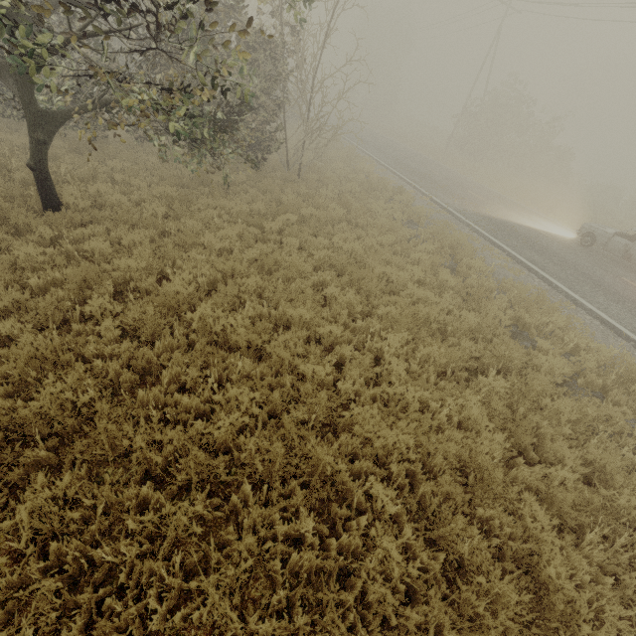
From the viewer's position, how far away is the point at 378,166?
21234 millimetres

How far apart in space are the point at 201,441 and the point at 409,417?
2.84m

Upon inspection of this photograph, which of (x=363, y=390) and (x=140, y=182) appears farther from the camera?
(x=140, y=182)

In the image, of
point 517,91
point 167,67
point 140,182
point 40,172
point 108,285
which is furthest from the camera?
point 517,91

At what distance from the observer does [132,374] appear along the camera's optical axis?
4711 mm

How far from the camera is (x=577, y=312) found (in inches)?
361

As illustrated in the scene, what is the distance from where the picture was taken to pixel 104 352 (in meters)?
4.82

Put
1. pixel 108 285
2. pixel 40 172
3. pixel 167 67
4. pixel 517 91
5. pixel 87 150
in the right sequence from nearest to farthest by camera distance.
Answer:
pixel 108 285 → pixel 40 172 → pixel 167 67 → pixel 87 150 → pixel 517 91

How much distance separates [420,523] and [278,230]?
8.23m

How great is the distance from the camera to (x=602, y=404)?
5.83m

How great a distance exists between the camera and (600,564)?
3775 millimetres

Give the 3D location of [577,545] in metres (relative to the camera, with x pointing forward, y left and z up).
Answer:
(4.09, -3.34, -2.92)

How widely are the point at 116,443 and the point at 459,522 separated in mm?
4013

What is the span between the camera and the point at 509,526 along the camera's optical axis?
3.86m

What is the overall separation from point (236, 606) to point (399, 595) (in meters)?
1.55

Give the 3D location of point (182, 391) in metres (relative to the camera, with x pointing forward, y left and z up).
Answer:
(4.77, 2.03, -1.09)

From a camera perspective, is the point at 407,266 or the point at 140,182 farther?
the point at 140,182

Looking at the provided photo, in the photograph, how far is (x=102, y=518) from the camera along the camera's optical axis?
3.23 meters

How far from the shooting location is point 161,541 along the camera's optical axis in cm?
329
